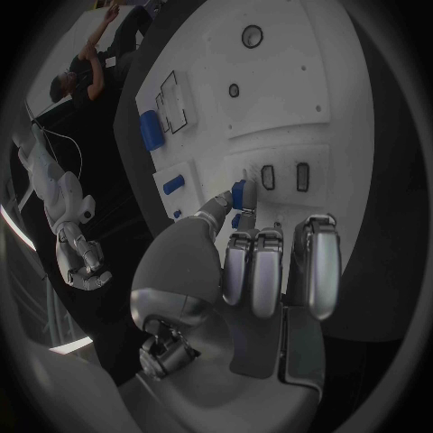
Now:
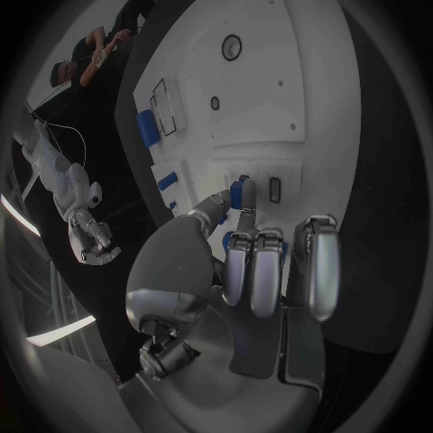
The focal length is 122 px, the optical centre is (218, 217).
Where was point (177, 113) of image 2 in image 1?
[187, 106]
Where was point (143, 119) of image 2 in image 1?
[147, 119]
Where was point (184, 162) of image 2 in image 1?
[193, 163]
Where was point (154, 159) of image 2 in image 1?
[156, 165]
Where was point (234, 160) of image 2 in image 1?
[256, 149]
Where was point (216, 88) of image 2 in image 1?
[235, 75]
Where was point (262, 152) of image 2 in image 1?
[286, 138]
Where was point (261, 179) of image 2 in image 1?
[286, 168]
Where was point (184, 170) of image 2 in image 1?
[193, 171]
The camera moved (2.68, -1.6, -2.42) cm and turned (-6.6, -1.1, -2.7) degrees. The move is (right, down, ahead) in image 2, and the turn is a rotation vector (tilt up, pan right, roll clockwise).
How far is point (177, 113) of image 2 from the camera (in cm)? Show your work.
Same point in image 1: (187, 106)
Lens distortion: too large to triangulate
Estimated depth ≈ 14.8 cm
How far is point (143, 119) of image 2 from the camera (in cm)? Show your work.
Same point in image 1: (147, 119)
Lens distortion: too large to triangulate
Estimated depth ≈ 18.4 cm
